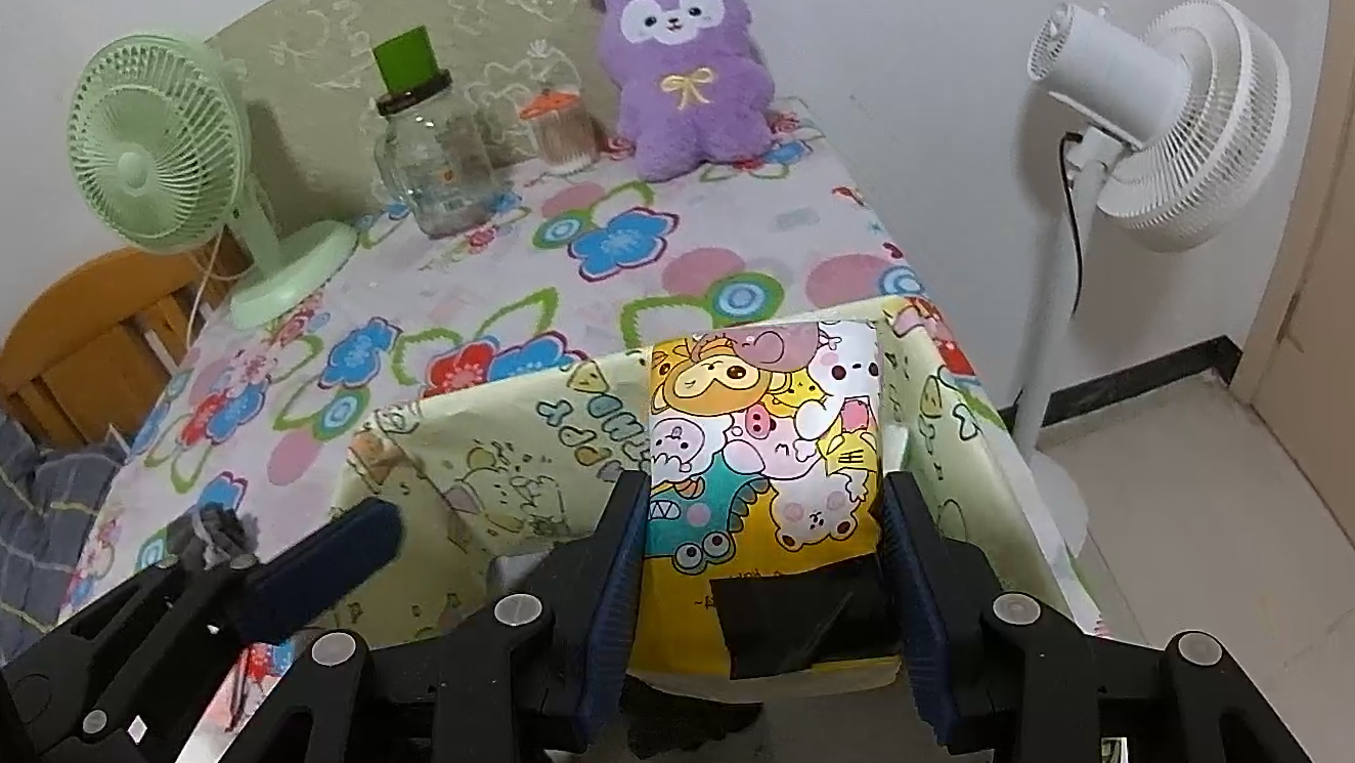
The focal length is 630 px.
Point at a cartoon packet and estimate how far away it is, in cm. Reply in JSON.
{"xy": [761, 416], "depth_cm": 12.0}
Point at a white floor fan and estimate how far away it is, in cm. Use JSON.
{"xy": [1182, 138], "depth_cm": 48.2}
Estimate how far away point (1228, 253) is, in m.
0.906
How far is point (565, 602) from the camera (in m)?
0.079
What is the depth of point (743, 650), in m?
0.091
